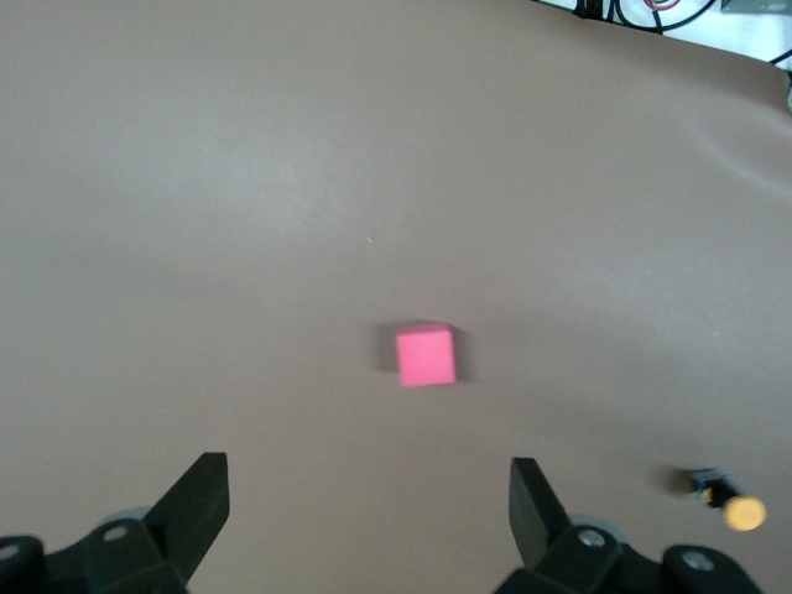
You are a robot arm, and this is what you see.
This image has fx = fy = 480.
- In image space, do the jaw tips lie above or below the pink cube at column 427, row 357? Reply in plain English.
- The jaw tips appear below the pink cube at column 427, row 357 in the photo.
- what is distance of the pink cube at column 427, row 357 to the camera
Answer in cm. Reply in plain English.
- The distance from the camera to the pink cube at column 427, row 357 is 53.5cm.
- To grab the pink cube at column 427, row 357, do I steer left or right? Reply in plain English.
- Measured against the claw, the pink cube at column 427, row 357 lies right.
